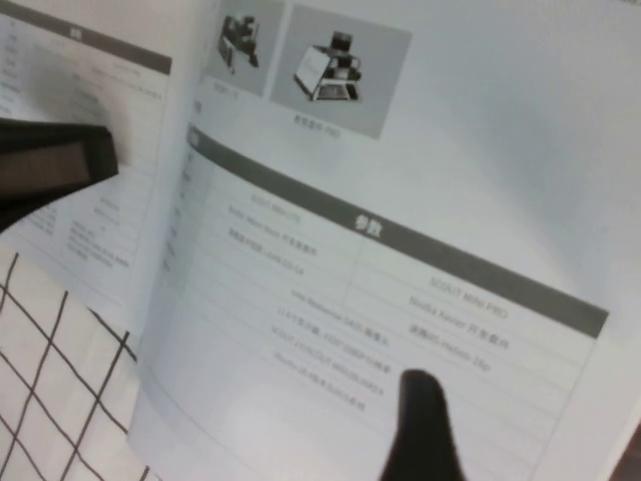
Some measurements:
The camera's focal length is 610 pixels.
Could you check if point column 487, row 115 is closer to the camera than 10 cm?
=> No
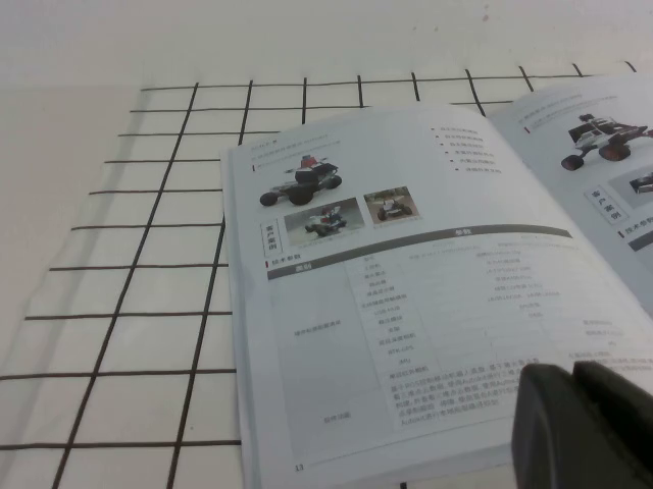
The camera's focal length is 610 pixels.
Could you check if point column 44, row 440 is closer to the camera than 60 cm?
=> Yes
